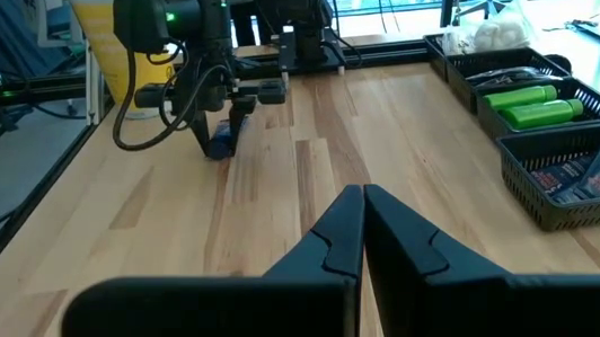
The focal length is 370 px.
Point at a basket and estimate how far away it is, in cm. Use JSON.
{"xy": [541, 149], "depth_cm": 42.2}
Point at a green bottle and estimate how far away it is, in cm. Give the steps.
Position in the image: (529, 116)
Edges: (506, 119), (582, 108)
Apparent span = sqrt((582 - 506)^2 + (119 - 108)^2) = 77 px
Physical span ≈ 10.1 cm
Distance from the camera = focal length * physical span / apparent span = 370 * 10.1 / 77 = 48.5 cm
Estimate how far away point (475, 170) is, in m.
0.449
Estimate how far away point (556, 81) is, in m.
0.512
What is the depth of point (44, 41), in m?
2.119
